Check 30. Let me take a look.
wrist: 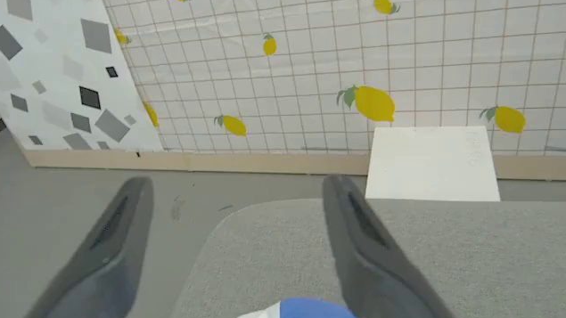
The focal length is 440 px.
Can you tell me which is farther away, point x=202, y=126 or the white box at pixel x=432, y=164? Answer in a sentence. Of point x=202, y=126 and the white box at pixel x=432, y=164, the camera is farther from point x=202, y=126.
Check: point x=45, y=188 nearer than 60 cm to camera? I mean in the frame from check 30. No.
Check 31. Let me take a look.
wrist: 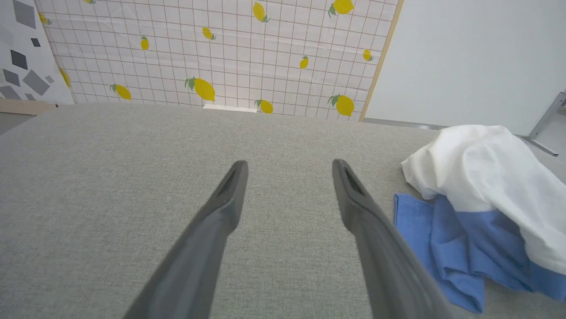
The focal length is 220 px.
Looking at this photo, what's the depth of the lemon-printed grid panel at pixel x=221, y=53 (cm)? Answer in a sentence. In camera coordinates, the lemon-printed grid panel at pixel x=221, y=53 has a depth of 79.7 cm.
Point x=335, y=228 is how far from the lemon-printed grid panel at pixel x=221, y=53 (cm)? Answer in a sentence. The lemon-printed grid panel at pixel x=221, y=53 and point x=335, y=228 are 78.6 cm apart.
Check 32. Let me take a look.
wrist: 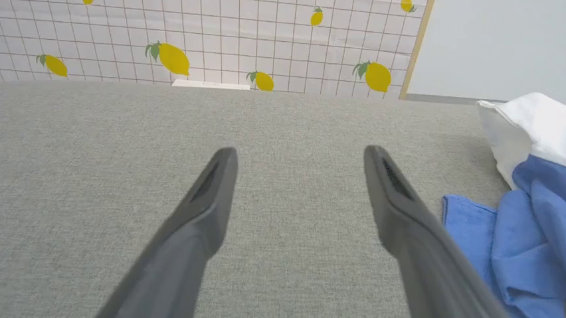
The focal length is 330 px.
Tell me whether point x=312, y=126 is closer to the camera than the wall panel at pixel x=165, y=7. Yes.
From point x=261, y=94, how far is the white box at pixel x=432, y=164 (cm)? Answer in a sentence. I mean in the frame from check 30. Point x=261, y=94 and the white box at pixel x=432, y=164 sit about 39.4 cm from each other.
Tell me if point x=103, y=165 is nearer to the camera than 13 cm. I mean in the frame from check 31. No.
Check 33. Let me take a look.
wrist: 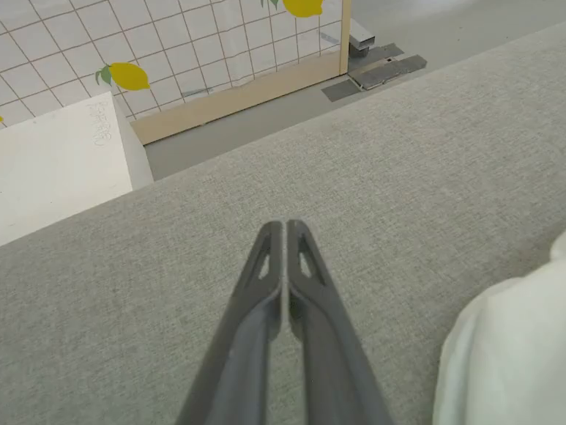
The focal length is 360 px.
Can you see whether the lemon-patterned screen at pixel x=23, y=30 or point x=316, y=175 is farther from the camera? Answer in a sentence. Looking at the lemon-patterned screen at pixel x=23, y=30 and point x=316, y=175, the one further back is the lemon-patterned screen at pixel x=23, y=30.
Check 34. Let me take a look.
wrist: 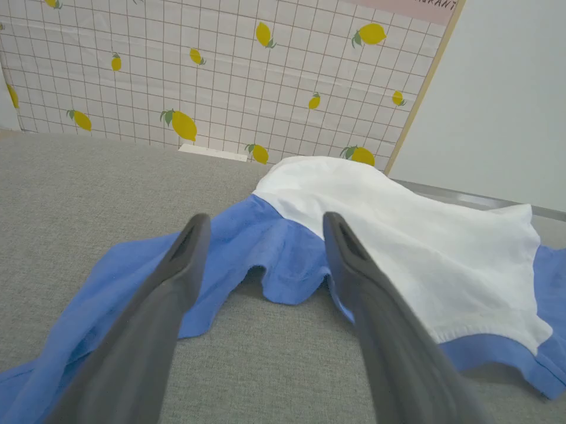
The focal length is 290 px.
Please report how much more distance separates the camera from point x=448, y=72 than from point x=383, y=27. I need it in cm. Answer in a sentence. The depth of point x=448, y=72 exceeds that of point x=383, y=27 by 21.5 cm.
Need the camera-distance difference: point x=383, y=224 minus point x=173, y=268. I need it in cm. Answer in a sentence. The difference in camera distance, point x=383, y=224 minus point x=173, y=268, is 20.6 cm.
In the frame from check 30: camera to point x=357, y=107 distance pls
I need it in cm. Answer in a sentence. From where the picture was taken, point x=357, y=107 is about 97.9 cm away.
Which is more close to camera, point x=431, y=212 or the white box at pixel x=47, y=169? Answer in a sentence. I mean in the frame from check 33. Looking at point x=431, y=212 and the white box at pixel x=47, y=169, the camera sits closer to point x=431, y=212.
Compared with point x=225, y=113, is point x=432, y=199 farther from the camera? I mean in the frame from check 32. No.
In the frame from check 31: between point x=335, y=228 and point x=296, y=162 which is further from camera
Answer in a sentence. Between point x=335, y=228 and point x=296, y=162, the one lying at greater depth is point x=296, y=162.
